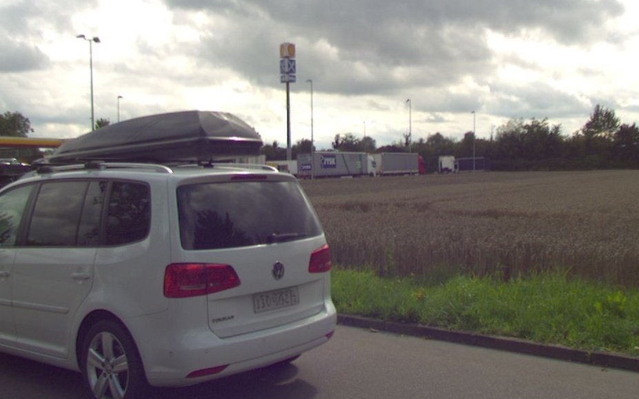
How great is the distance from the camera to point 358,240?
4.22 m

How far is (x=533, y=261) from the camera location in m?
8.29

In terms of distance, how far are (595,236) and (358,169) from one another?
563 centimetres

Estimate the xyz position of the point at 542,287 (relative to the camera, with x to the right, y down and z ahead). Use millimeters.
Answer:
(2335, 887, 7288)

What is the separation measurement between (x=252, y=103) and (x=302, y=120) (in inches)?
17.7

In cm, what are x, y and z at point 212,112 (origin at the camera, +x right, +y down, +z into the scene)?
(-75, -60, 480)

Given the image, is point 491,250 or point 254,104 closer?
point 254,104

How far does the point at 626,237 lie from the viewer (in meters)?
9.34

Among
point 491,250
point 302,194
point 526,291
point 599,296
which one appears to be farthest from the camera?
point 491,250

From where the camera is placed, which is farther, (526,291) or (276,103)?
(526,291)

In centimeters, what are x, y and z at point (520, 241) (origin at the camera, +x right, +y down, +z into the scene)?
(247, 50, 850)

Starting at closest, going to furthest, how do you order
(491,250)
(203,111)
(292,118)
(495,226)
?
(292,118)
(203,111)
(491,250)
(495,226)

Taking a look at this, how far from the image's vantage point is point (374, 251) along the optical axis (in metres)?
4.21

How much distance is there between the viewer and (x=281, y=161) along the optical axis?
468cm

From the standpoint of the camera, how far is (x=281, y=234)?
3.75m

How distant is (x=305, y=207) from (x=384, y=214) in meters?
0.88

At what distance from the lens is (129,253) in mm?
4281

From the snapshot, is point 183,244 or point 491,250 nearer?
point 183,244

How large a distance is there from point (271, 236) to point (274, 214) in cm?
16

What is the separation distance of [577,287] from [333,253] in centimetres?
420

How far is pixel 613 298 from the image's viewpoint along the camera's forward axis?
21.8ft

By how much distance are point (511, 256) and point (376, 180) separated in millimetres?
4422

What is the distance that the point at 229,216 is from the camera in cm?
389
